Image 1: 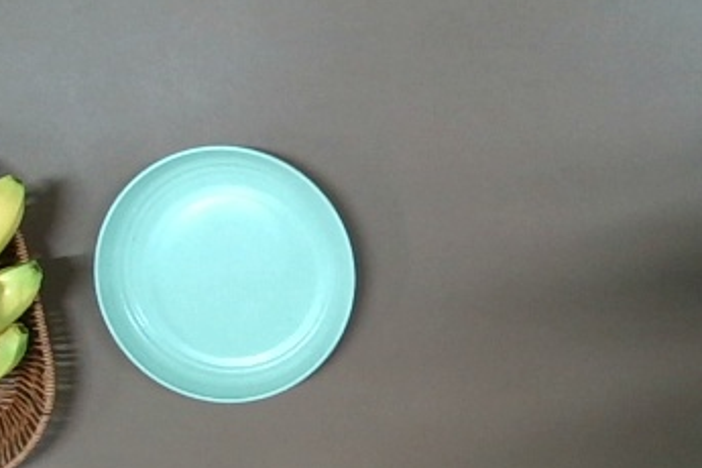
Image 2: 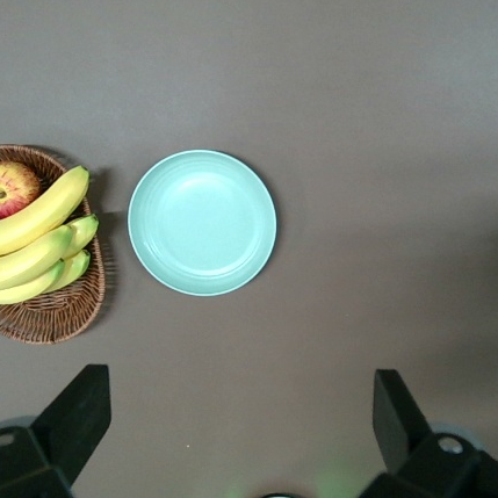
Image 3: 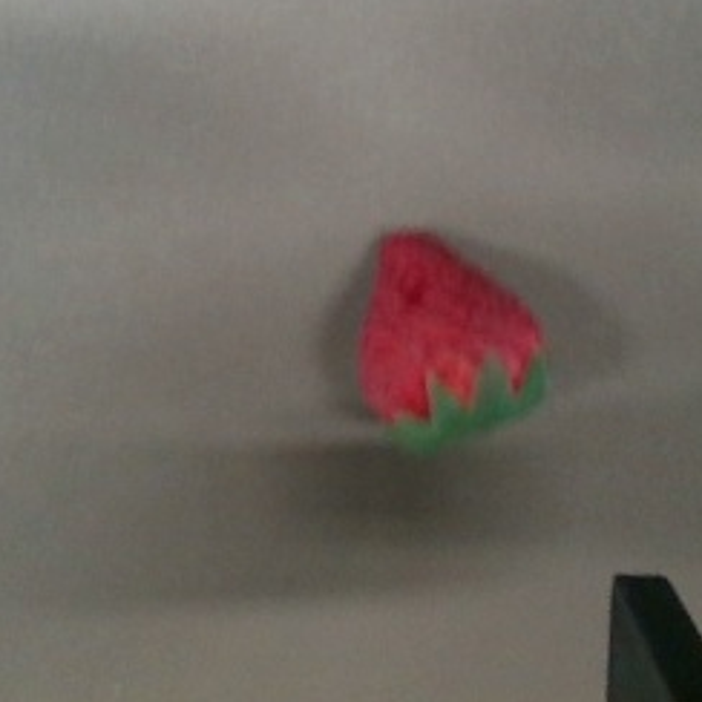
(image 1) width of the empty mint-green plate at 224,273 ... 20.0 cm
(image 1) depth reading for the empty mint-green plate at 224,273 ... 61.8 cm
